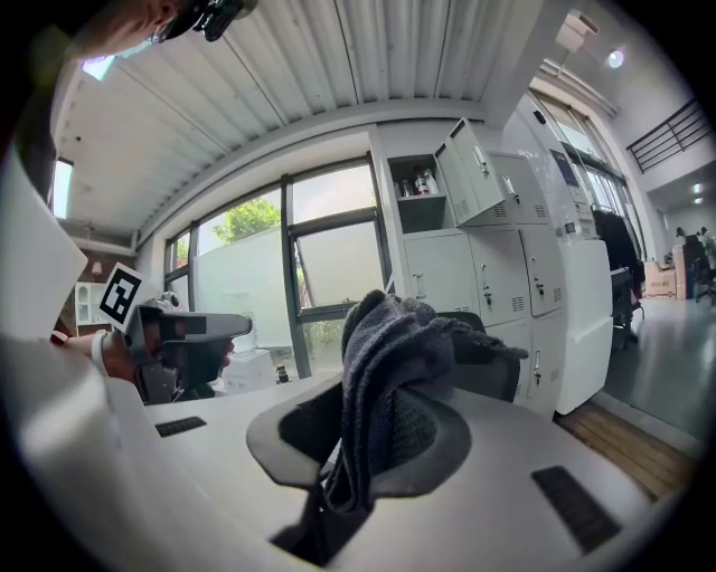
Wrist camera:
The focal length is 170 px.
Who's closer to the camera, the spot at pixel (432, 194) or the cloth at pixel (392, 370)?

the cloth at pixel (392, 370)

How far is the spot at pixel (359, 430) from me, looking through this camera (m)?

about 0.077 m

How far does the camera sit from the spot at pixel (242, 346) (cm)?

about 111.5 cm

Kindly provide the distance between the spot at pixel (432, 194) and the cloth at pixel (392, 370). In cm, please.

about 94.5 cm

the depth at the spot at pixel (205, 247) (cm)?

about 188.2 cm

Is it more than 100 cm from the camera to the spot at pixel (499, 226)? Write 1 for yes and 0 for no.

0

